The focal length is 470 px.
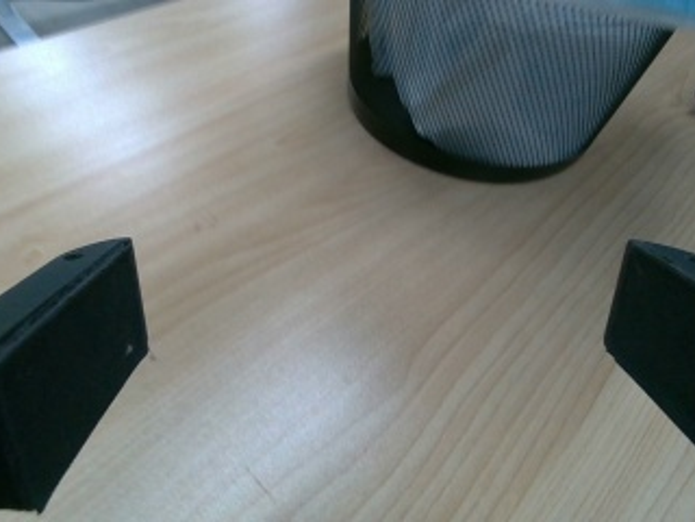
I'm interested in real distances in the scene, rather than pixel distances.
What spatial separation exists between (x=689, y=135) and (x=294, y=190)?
0.315 m

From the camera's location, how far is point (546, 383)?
0.737ft

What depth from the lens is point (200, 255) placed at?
0.252 meters

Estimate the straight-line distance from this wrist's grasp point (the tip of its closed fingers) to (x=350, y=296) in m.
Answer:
0.132

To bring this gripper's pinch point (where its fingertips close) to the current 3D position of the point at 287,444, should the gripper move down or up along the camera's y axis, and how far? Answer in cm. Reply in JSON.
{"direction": "down", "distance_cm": 6.9}

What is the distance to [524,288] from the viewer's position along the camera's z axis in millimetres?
258

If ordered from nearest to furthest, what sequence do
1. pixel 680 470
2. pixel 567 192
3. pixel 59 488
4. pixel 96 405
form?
pixel 96 405 < pixel 59 488 < pixel 680 470 < pixel 567 192

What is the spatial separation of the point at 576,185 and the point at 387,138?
0.131m

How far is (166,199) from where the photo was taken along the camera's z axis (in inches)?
10.78

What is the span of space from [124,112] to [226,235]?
0.440 ft

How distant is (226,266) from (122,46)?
23.7cm

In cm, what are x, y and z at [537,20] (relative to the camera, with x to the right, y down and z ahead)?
(9.1, -11.5, 22.4)

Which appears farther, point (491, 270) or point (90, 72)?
point (90, 72)

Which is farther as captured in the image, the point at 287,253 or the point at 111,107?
the point at 111,107

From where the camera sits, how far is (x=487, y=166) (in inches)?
11.74

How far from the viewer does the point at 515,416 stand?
0.213 m

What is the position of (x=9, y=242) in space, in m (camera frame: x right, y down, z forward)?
(-0.178, -0.010, 0.246)

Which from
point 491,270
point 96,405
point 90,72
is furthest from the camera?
point 90,72

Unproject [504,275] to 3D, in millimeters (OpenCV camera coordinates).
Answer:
(88, 8, 263)

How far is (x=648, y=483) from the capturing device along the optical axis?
0.200m

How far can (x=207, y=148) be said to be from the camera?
0.304 m

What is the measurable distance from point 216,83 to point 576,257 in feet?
0.901

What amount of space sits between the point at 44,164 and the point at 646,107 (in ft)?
1.461

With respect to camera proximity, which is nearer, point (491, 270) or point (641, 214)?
point (491, 270)

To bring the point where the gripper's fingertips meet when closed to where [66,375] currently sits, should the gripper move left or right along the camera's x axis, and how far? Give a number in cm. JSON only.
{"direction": "left", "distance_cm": 5.1}

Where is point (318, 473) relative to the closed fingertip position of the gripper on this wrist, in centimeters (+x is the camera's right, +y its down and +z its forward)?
(-2.1, 7.9, 7.8)

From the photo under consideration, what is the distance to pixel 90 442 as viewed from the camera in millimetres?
190
